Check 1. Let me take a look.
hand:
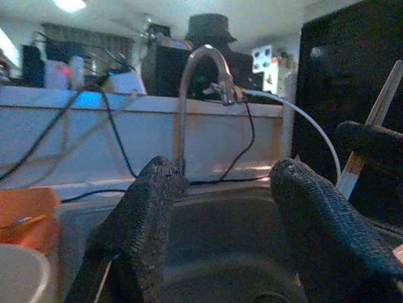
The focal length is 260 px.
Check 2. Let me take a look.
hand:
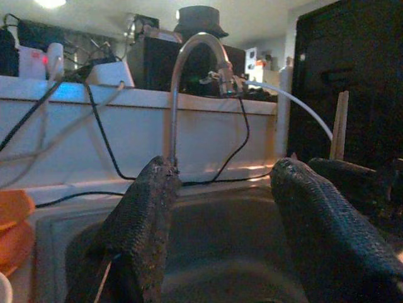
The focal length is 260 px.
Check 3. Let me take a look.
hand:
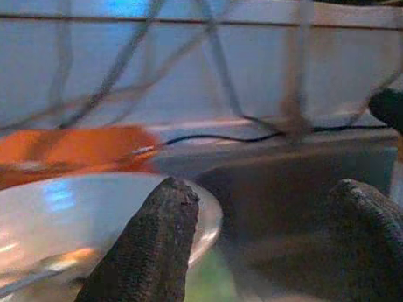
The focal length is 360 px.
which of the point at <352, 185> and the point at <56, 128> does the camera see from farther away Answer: the point at <56, 128>
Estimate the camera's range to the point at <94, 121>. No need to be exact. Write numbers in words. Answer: fifty-four centimetres
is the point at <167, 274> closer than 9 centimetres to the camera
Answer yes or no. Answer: yes
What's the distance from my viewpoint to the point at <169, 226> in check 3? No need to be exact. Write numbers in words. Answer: eight centimetres
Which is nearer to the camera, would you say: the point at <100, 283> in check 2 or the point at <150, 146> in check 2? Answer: the point at <100, 283> in check 2
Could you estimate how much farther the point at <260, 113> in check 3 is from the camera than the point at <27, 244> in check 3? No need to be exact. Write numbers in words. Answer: thirty-nine centimetres
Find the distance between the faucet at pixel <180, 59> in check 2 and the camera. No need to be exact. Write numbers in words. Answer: fifty centimetres
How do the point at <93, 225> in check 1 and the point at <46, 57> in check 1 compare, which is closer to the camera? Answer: the point at <93, 225> in check 1
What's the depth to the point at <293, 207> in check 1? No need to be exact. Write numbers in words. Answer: eight centimetres
